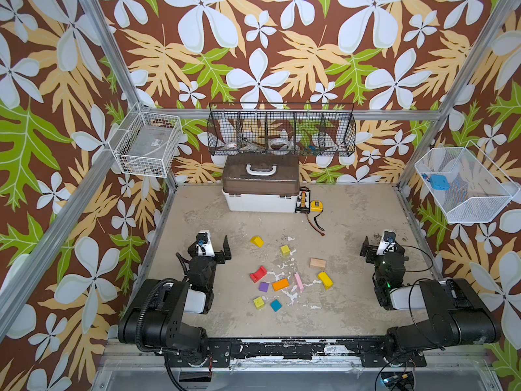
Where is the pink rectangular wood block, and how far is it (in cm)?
(300, 286), 87.6 cm
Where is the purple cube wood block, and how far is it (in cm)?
(264, 286), 89.8 cm
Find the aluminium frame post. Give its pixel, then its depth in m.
(451, 104), 0.905 m
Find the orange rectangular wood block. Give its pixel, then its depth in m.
(281, 284), 0.898 m
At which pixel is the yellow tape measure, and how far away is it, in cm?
(317, 206), 111.1 cm
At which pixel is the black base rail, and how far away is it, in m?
(366, 352), 0.756 m
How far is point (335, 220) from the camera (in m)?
1.088
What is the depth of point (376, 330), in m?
0.805
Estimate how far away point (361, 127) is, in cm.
102.1
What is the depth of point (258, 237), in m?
1.008
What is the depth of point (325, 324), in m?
0.821
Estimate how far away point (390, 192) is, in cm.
121.5
